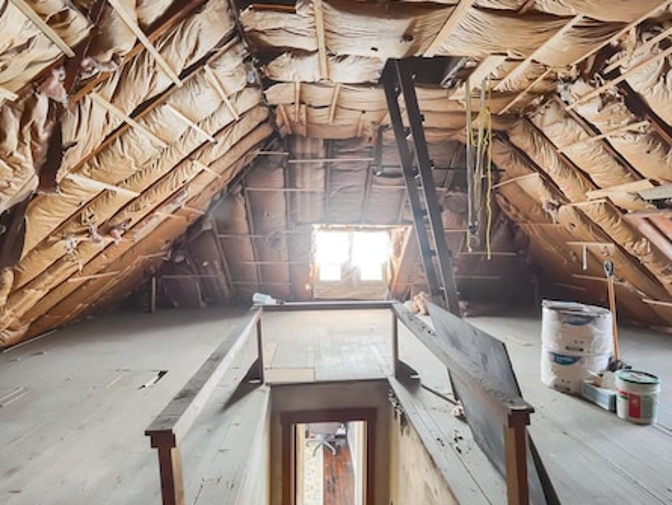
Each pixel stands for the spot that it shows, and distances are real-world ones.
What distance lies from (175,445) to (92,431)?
1.97 metres

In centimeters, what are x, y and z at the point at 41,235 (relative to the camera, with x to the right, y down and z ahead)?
(-215, -13, 311)

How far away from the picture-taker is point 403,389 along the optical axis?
342 centimetres

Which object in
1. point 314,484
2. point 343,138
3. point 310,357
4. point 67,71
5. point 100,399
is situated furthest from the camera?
point 314,484

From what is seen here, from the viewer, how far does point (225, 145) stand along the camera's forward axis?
4124 millimetres

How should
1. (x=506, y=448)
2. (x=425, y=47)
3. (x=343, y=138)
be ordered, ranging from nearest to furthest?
1. (x=506, y=448)
2. (x=425, y=47)
3. (x=343, y=138)

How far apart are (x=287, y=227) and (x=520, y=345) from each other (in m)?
3.57

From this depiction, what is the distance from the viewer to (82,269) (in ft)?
14.1

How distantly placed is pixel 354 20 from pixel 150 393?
3136 millimetres

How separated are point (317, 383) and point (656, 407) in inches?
96.9

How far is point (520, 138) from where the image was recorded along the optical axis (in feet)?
14.5

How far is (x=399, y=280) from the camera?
7.00m

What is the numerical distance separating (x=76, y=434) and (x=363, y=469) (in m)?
2.44

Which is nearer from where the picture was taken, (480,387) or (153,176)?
(480,387)

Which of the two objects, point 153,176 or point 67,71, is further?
point 153,176

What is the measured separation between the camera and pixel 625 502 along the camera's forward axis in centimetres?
195

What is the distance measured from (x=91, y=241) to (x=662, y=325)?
6647 millimetres

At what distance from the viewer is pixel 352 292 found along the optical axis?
7.26 m

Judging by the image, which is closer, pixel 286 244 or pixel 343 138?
pixel 343 138

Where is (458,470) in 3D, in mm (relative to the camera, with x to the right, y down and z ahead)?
(653, 1160, 2205)

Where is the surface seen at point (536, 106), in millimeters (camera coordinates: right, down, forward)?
(1884, -1362, 3869)

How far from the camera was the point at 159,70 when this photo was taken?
2.36 m

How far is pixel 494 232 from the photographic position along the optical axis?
6.67m
